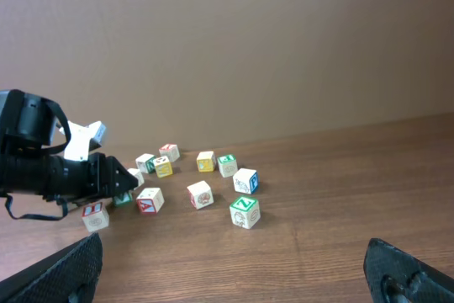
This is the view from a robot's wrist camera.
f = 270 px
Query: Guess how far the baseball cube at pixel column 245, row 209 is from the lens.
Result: ~36.8 cm
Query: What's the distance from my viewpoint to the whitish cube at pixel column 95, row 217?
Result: ~41.2 cm
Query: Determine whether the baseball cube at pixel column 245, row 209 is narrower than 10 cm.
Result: yes
